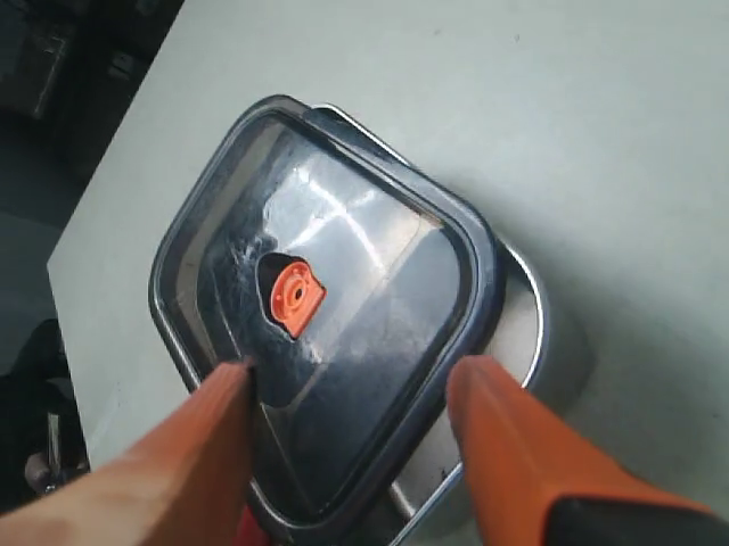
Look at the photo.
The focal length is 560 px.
pixel column 257, row 129/the lid at column 366, row 261 farther from lens ... pixel column 257, row 129
pixel column 100, row 365 distance to camera ... 59.8 centimetres
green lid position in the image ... can't see any green lid
pixel column 400, row 109 range from camera ... 37.5 centimetres
